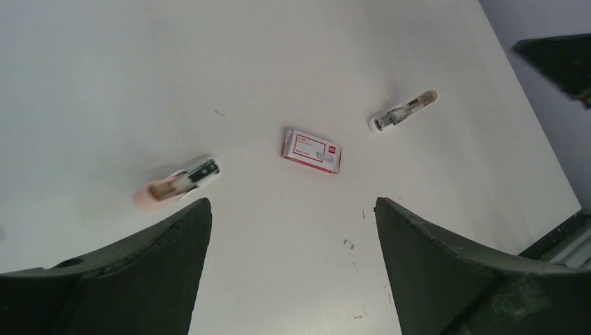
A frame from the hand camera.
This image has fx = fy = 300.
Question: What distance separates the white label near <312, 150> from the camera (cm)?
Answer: approx. 39.0 cm

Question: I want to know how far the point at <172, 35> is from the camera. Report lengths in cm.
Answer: approx. 37.3 cm

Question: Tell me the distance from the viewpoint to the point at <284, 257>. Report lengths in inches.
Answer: approx. 14.0 in

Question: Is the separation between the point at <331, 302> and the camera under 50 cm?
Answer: yes

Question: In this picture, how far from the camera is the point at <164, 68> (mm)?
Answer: approx. 359 mm

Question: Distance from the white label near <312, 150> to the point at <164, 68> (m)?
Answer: approx. 0.206 m

